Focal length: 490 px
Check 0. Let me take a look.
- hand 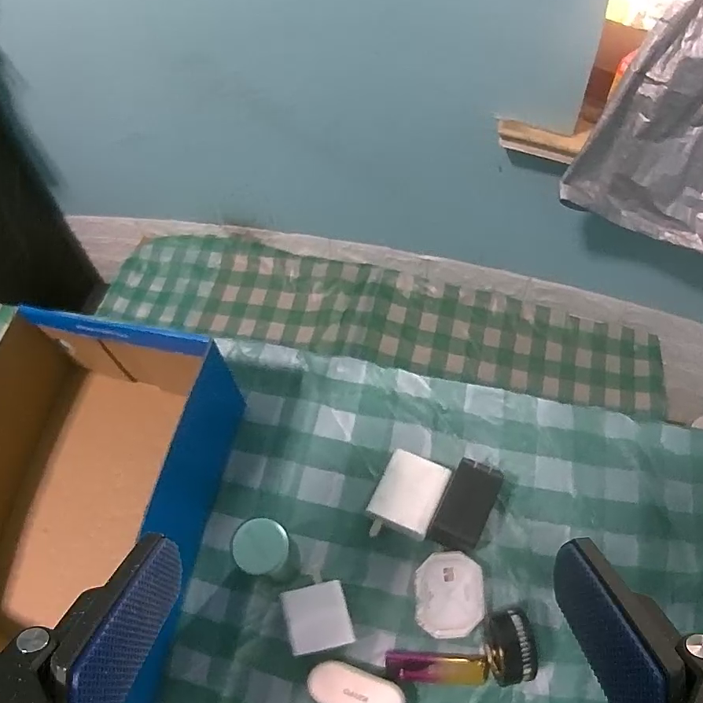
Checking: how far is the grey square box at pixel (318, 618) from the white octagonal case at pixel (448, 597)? 9.9 centimetres
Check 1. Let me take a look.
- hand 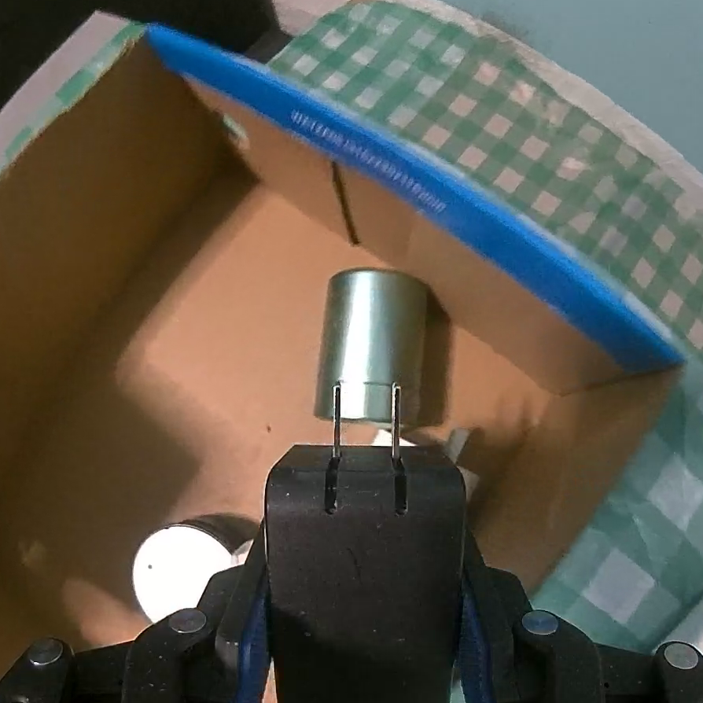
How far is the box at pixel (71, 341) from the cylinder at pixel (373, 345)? 16.9 centimetres
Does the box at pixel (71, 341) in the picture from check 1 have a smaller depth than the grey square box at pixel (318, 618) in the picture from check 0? Yes
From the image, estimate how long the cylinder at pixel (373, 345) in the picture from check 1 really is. 6.1 centimetres
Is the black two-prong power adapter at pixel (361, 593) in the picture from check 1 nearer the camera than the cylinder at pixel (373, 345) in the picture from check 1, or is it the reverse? The black two-prong power adapter
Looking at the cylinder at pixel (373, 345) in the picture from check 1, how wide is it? 4.2 centimetres
